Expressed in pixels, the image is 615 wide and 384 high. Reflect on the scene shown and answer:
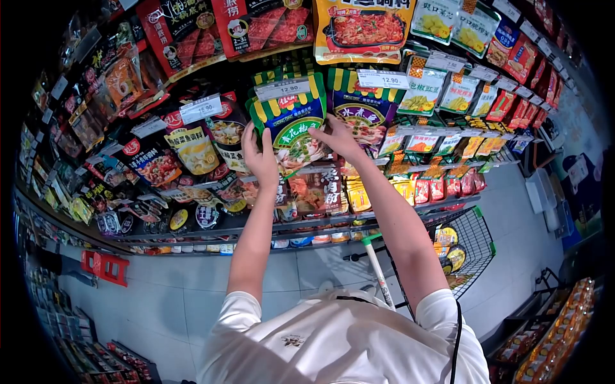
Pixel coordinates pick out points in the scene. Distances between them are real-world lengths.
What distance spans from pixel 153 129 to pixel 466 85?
0.802 metres

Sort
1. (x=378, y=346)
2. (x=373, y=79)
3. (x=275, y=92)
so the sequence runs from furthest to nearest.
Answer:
1. (x=275, y=92)
2. (x=373, y=79)
3. (x=378, y=346)

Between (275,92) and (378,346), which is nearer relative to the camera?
(378,346)

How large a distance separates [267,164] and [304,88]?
0.584 ft

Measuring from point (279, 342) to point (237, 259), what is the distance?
235 mm

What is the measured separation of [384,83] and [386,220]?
0.868 feet

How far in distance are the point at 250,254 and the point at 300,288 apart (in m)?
1.425

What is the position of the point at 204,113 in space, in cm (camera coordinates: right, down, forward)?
(-21.9, -16.4, 31.8)

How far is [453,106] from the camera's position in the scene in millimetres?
424

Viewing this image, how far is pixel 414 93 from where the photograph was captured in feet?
1.263

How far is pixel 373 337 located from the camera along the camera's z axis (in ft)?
0.775

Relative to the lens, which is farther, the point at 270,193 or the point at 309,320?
the point at 270,193

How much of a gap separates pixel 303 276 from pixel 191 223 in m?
1.086

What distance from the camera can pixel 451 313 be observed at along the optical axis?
20.0cm

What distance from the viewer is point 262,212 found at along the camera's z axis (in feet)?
1.444

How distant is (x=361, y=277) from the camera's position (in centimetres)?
165.3

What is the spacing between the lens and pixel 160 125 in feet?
1.073

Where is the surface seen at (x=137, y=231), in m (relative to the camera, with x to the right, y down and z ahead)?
(-1.655, 0.325, 1.246)

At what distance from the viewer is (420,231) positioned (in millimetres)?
325

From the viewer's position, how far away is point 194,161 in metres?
0.554

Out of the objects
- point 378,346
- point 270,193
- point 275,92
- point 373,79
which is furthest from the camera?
point 270,193

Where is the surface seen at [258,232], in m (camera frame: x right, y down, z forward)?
(-0.132, 0.082, 0.436)
